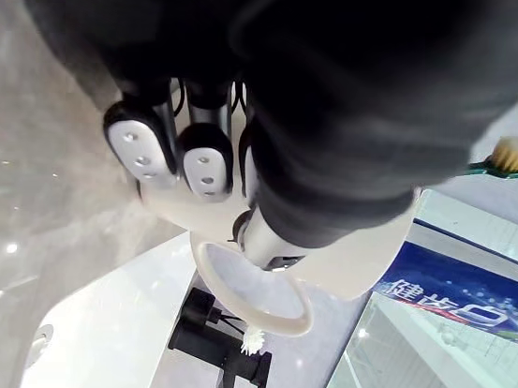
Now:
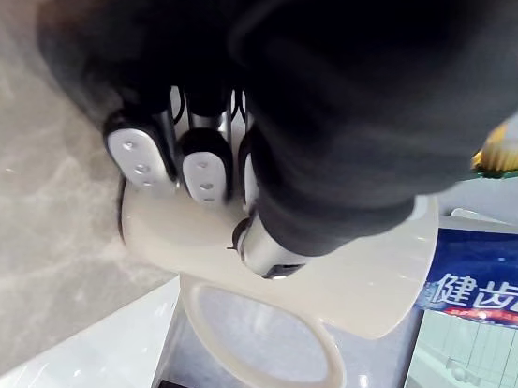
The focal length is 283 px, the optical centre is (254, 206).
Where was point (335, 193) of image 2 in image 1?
on the gripper
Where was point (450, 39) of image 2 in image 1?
on the gripper
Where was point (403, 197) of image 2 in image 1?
on the gripper
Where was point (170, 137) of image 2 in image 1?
on the gripper
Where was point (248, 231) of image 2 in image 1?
on the gripper
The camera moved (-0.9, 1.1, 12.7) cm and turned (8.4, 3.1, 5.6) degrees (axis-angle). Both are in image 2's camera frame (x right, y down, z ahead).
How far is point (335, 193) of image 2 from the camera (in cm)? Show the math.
Match in image 1: it moves with the camera, so can't triangulate
Depth by eye ≈ 6.2 cm
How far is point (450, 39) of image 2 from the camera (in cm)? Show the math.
Match in image 1: it moves with the camera, so can't triangulate
Depth by eye ≈ 3.9 cm
